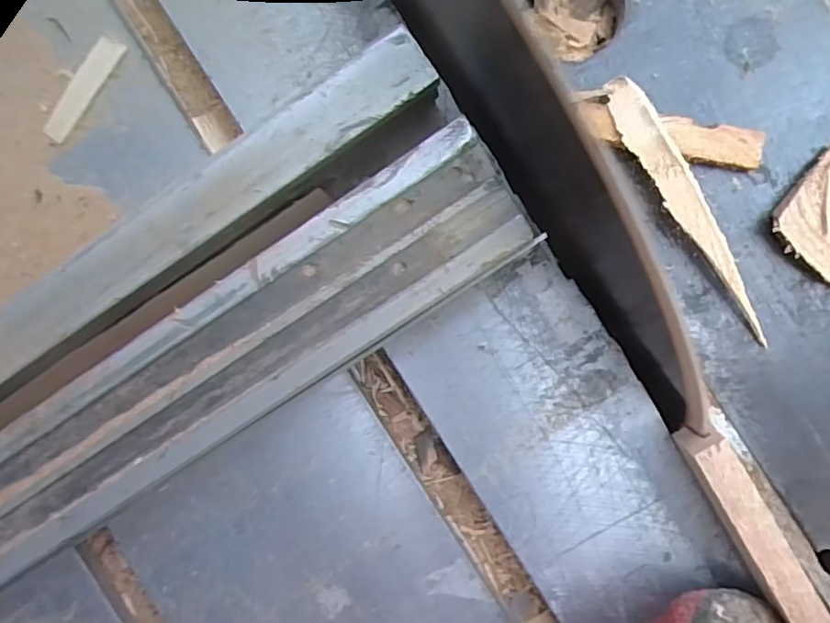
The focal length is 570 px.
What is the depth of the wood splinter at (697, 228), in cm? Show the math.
Edge pixels: (607, 84), (768, 345)
True span ~ 12.9 cm
Apparent span = sqrt((768 - 607)**2 + (345 - 84)**2) = 307 px
Depth = focal length * true span / apparent span = 570 * 12.9 / 307 = 24.0 cm
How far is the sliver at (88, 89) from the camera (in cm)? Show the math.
Edge pixels: (116, 41), (49, 138)
True span ~ 5.5 cm
Apparent span = sqrt((116 - 49)**2 + (138 - 41)**2) = 118 px
Depth = focal length * true span / apparent span = 570 * 5.5 / 118 = 26.6 cm
